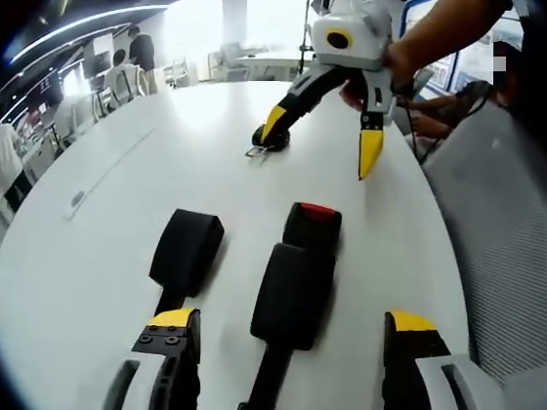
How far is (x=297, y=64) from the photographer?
1543 mm

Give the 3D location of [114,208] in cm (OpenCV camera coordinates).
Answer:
(-22.2, 0.2, 22.6)

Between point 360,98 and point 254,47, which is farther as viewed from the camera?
point 254,47

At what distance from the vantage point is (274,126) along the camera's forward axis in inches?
9.24

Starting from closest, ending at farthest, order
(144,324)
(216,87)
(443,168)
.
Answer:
(144,324) < (443,168) < (216,87)

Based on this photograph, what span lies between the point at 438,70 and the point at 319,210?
2441 millimetres

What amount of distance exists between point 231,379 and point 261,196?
18.2 cm

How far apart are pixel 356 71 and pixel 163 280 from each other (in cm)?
29.3

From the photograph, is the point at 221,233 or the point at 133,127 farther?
the point at 133,127

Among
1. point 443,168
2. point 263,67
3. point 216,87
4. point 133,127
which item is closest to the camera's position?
point 443,168

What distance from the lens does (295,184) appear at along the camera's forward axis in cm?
24.1

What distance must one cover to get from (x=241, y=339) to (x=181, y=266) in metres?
0.073

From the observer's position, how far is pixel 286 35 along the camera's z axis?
9.492ft

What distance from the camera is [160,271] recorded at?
146 millimetres

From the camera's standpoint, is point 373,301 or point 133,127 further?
point 133,127

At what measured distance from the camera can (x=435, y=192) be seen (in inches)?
9.95

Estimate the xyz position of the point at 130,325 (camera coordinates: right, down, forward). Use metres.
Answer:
(-0.130, 0.104, 0.127)

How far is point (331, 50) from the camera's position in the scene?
0.567 ft

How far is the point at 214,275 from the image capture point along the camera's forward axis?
6.51 inches

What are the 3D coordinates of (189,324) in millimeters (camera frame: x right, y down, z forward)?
(-40, 55, 79)

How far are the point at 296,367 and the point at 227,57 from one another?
2.340 m

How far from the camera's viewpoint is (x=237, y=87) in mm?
589

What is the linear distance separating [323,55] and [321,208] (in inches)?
6.89
